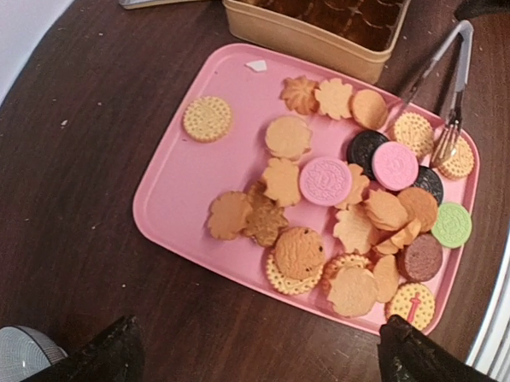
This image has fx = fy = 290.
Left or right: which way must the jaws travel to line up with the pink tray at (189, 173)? left
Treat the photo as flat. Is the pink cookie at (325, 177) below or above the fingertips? above
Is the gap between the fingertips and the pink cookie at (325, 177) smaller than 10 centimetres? no
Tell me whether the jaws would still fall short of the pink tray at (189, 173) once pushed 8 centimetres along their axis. yes
